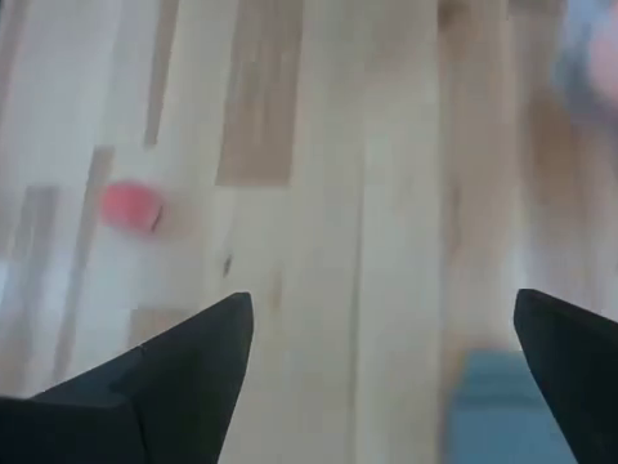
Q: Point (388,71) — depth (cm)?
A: I'd say 25.6 centimetres.
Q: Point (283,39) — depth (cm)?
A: I'd say 27.6 centimetres.
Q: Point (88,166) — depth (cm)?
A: I'd say 28.2 centimetres.
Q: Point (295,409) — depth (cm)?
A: I'd say 22.0 centimetres.
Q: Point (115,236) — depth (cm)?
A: I'd say 26.6 centimetres.
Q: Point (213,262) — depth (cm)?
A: I'd say 24.9 centimetres.
